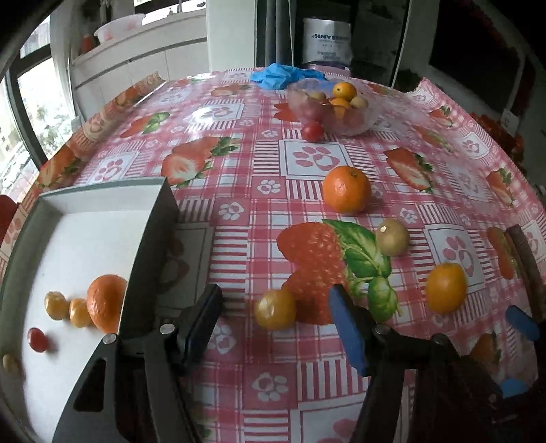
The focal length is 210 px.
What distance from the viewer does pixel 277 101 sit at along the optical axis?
29.8 cm

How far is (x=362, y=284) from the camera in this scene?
0.130 metres

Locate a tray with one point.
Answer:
(85, 218)

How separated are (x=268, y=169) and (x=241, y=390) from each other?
17.8 cm

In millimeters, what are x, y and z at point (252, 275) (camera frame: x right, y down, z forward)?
(-14, 27, 133)

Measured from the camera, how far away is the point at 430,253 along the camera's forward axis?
144mm

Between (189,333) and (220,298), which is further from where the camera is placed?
(220,298)

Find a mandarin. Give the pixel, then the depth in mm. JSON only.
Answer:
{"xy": [346, 189], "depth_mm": 142}

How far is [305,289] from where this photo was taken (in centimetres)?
12.8

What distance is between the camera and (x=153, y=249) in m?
0.117

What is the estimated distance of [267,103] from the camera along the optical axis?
0.951ft

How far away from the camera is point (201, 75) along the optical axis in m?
0.427

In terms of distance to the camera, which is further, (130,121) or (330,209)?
(130,121)

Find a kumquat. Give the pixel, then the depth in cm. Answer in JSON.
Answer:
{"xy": [446, 288], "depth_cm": 9.4}

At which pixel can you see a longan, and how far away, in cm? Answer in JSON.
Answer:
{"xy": [392, 237], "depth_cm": 12.9}

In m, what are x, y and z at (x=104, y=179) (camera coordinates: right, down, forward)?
(-0.208, -0.066, 0.188)

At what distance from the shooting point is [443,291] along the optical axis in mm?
96

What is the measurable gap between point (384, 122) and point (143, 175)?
1.166 ft

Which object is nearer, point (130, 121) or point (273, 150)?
point (273, 150)

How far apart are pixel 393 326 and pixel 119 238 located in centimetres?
21.6

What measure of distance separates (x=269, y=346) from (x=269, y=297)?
0.099 feet

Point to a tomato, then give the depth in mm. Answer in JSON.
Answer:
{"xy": [312, 131], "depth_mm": 210}

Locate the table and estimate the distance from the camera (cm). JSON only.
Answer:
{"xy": [259, 190], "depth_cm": 17.5}
